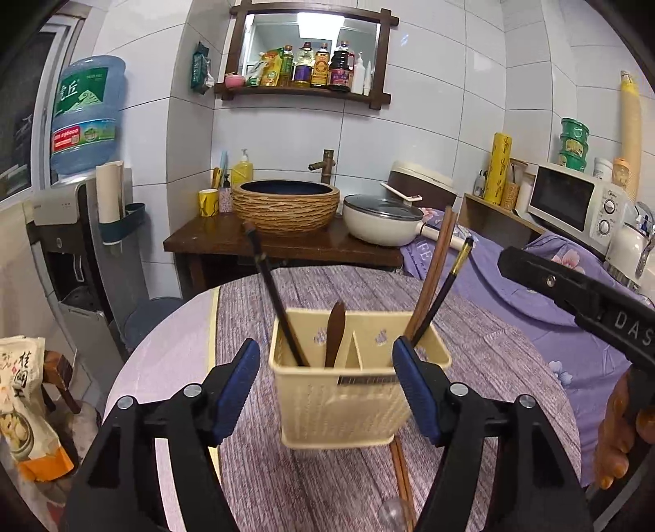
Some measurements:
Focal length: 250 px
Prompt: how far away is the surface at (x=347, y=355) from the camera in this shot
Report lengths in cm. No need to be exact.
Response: 24 centimeters from the camera.

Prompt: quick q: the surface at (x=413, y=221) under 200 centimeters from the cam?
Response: yes

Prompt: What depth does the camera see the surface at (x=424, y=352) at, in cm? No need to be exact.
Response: 23 centimeters.

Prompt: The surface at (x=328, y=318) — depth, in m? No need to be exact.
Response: Close to 0.23 meters.

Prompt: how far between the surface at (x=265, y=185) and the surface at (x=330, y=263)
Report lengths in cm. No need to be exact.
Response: Estimated: 45 centimeters.

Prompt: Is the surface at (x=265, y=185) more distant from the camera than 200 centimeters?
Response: no

